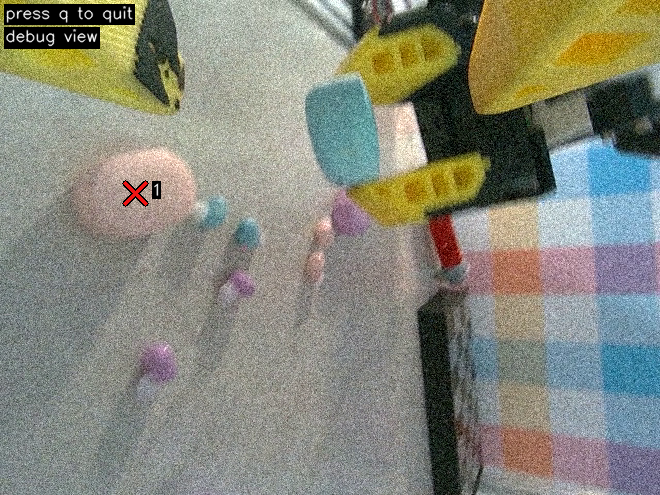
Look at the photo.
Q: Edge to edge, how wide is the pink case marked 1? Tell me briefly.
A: About 40 millimetres across.
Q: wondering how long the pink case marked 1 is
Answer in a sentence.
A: I make the pink case marked 1 about 60 millimetres.
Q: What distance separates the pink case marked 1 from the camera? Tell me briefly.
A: About 193 millimetres.
